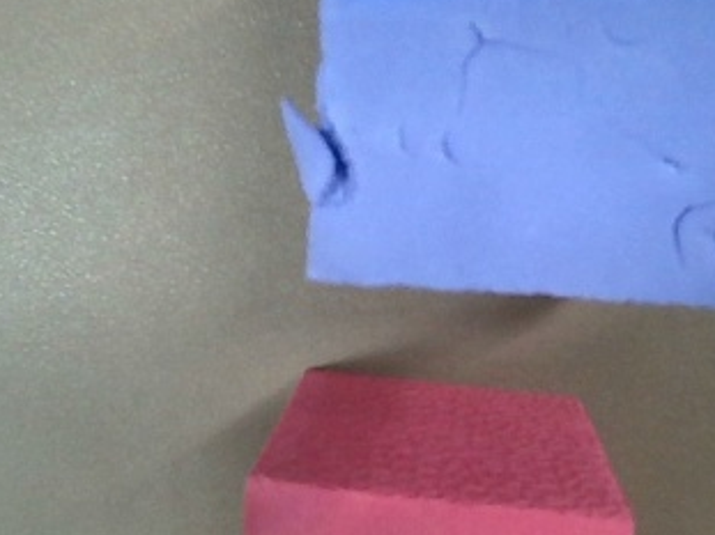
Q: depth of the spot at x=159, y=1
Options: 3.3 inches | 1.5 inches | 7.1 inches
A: 7.1 inches
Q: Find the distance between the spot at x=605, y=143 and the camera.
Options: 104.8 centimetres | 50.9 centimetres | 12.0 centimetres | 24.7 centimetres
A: 12.0 centimetres
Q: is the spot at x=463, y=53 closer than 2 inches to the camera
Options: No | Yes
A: No
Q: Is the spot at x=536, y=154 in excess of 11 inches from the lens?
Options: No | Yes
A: No
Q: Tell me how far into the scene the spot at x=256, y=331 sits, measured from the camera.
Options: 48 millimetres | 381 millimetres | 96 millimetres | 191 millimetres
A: 191 millimetres
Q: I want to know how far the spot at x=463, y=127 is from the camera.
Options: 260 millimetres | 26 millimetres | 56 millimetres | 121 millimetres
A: 121 millimetres
